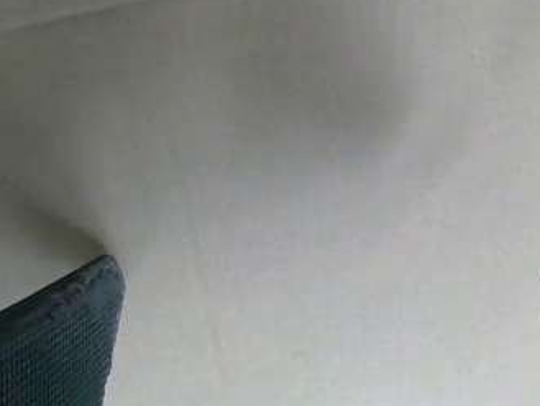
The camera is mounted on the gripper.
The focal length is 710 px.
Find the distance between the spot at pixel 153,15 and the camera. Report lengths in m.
0.131 m
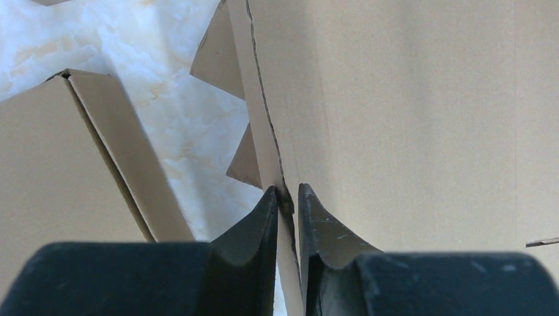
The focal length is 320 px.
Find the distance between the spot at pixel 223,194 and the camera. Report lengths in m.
0.292 m
